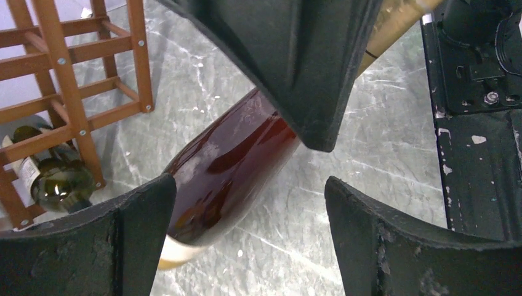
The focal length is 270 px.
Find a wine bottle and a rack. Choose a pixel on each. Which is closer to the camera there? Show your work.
Wine bottle: pixel (223, 166), depth ≈ 16.8 cm
Rack: pixel (48, 55), depth ≈ 31.9 cm
Comparison: 16.8 < 31.9
Closer to the camera: wine bottle
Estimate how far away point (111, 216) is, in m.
0.087
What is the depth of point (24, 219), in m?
0.368
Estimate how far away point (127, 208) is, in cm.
9.6
